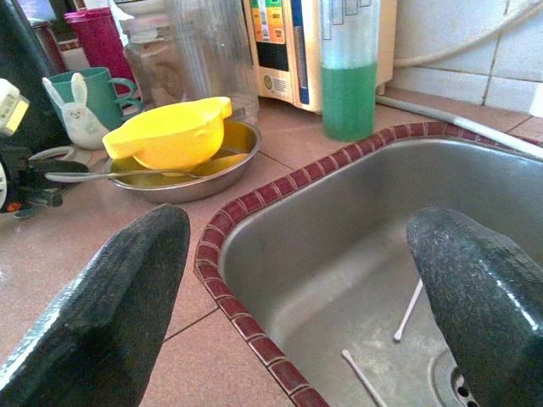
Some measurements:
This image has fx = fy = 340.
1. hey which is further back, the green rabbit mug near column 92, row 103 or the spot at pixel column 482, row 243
the green rabbit mug near column 92, row 103
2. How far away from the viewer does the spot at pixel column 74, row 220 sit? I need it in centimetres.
32.2 cm
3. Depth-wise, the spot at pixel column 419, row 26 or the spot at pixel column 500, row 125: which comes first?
the spot at pixel column 500, row 125
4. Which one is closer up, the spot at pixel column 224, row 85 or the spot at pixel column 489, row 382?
the spot at pixel column 489, row 382
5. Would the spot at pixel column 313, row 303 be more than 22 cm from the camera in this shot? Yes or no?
yes
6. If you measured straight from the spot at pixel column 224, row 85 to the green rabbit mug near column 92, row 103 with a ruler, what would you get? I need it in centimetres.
16.8 cm
